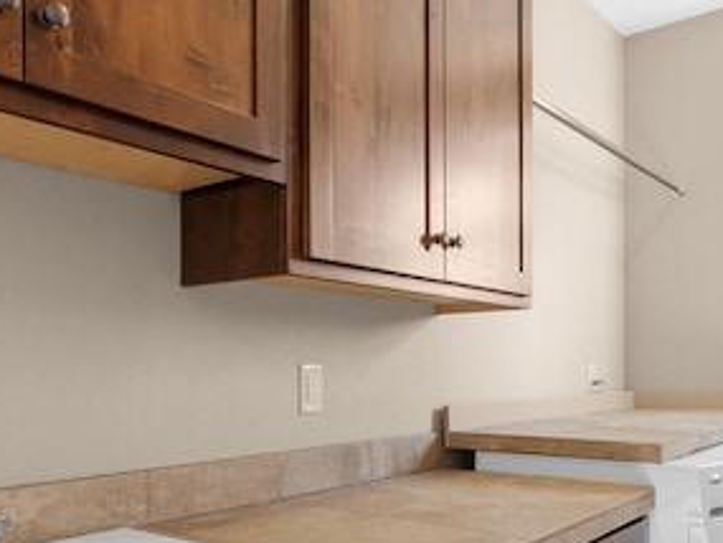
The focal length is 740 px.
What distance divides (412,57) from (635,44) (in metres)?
2.28

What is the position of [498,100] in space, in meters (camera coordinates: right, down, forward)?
(0.35, -0.42, 1.89)

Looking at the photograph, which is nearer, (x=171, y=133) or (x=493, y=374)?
(x=171, y=133)

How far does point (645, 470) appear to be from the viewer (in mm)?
1670

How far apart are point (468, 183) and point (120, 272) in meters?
0.80

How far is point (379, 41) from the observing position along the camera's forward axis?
1525mm

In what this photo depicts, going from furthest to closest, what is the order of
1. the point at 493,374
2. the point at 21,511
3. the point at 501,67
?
1. the point at 493,374
2. the point at 501,67
3. the point at 21,511

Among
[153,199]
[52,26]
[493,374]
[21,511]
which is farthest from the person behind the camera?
[493,374]

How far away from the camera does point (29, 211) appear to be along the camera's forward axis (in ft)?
4.30

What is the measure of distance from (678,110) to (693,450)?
6.40 feet

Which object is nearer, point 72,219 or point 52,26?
point 52,26

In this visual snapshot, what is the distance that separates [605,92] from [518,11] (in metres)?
1.48

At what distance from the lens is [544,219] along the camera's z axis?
109 inches

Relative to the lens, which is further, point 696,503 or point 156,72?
point 696,503

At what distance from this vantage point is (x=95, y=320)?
1.37 m

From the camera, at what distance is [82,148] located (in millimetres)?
1206

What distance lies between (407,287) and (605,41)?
2279mm

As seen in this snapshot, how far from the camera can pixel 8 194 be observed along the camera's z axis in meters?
1.29

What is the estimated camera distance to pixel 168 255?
1.50 meters

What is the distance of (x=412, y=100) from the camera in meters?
1.60

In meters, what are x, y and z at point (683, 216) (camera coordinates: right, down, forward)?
(1.43, -0.23, 3.24)

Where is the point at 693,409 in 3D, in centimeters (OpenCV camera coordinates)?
(140, 58, 298)

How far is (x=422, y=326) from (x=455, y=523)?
81cm
